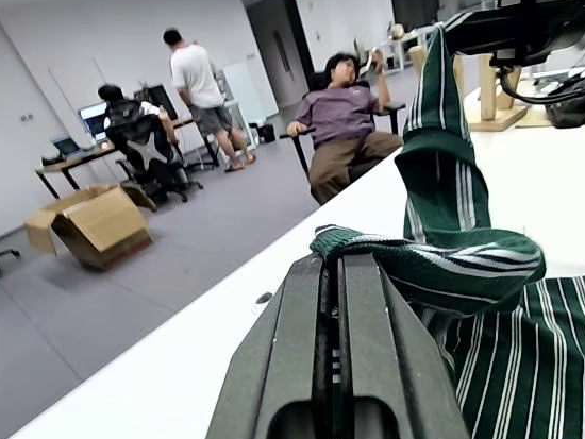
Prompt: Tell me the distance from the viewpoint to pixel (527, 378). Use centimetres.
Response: 26.4 centimetres

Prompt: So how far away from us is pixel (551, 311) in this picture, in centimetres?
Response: 31.2 centimetres

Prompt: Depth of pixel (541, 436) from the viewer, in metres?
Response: 0.224 metres

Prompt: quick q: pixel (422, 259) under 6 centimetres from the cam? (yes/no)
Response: no

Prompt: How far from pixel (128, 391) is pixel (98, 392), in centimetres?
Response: 4.8 centimetres

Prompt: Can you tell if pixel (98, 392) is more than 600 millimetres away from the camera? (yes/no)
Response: no

